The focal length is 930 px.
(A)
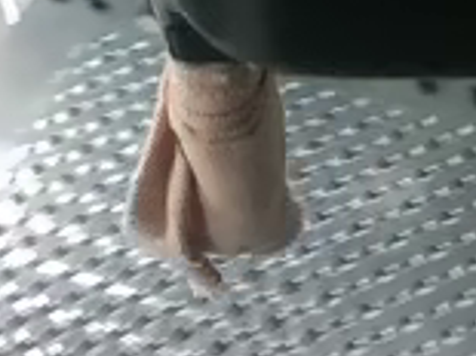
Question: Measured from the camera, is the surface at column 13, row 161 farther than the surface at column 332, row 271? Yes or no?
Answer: yes

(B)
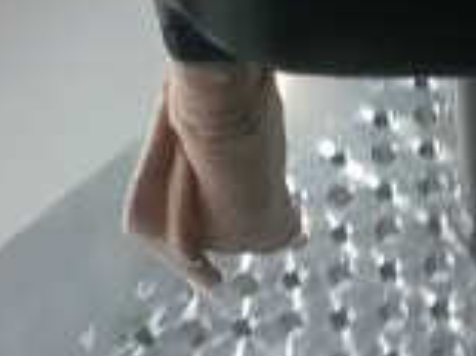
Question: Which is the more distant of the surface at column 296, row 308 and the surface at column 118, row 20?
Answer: the surface at column 118, row 20

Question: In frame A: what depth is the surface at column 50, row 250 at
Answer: 49.2 cm

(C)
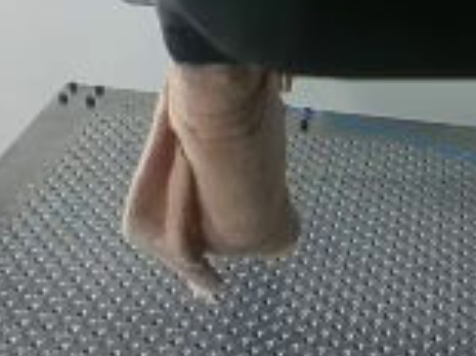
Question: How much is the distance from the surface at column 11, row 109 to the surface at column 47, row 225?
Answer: 88.0 cm

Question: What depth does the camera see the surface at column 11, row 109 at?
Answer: 169.6 cm

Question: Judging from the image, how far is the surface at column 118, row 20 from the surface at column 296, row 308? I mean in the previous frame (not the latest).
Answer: 118.8 cm

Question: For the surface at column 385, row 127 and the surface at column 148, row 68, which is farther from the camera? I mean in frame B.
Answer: the surface at column 148, row 68

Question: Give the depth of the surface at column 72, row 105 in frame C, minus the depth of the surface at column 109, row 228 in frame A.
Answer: 56.8 cm

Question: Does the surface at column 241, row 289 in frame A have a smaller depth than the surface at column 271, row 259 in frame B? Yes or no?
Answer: no

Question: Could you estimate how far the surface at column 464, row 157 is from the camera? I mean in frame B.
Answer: 24.0 cm

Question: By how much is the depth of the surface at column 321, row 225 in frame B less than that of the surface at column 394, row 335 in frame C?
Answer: 44.6 cm

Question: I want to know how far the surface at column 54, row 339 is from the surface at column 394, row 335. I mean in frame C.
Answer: 26.1 cm

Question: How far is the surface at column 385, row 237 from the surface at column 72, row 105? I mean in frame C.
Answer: 40.5 cm

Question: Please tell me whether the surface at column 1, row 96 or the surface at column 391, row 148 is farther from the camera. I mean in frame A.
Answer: the surface at column 1, row 96

